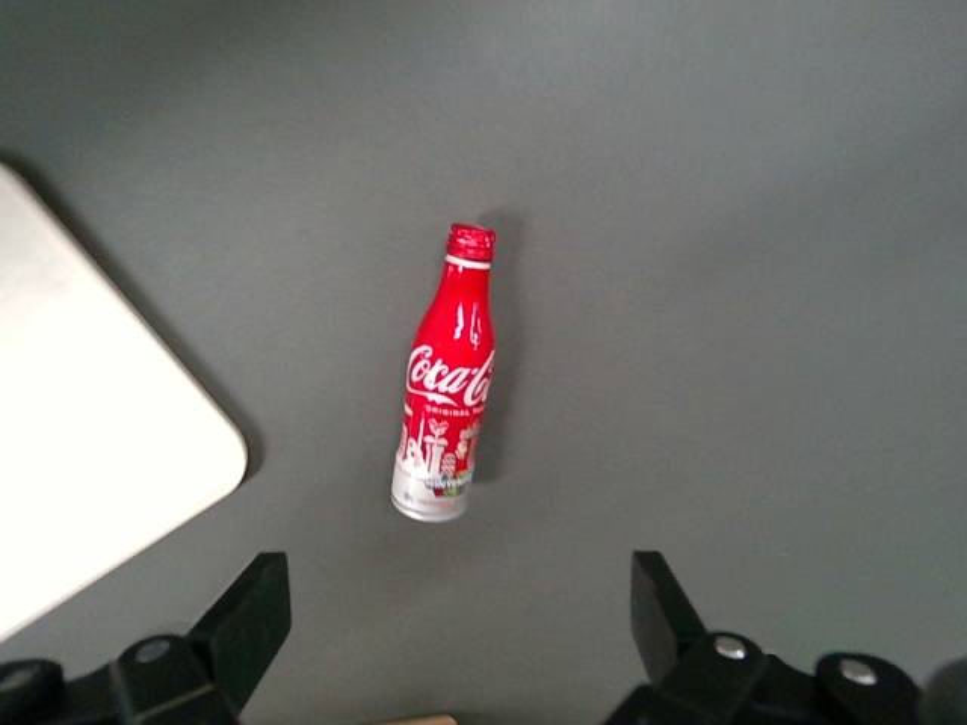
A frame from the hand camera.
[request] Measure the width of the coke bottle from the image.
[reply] 4.8 centimetres.
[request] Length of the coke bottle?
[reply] 18.5 centimetres.
